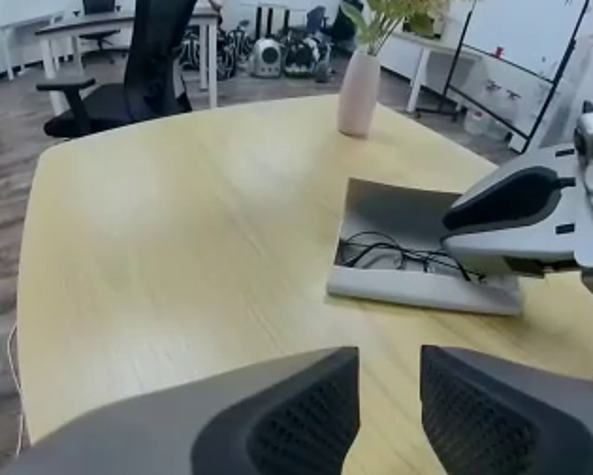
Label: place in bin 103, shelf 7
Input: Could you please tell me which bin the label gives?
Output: Bin 103.
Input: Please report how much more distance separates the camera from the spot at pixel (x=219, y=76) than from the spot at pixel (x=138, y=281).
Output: approximately 2813 millimeters
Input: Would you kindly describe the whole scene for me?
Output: A light wooden table fills most of the view, with an open grey case containing thin dark glasses and a pink vase of flowers on it. A pale robotic arm with a dark gripper pad comes in from the right, and another pair of gripper fingers is at the bottom edge. Behind the table are a black office chair, other desks, some bags on the floor and a whiteboard on a stand.
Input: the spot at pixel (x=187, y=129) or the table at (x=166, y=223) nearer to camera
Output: the table at (x=166, y=223)
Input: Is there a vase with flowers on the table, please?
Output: Yes, there is.
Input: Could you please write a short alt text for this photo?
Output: A robot gripper reaches toward an open case holding dark-framed glasses on a light wooden table.
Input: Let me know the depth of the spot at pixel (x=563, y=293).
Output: approximately 212 millimeters
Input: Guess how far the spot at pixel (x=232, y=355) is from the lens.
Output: approximately 198 millimeters
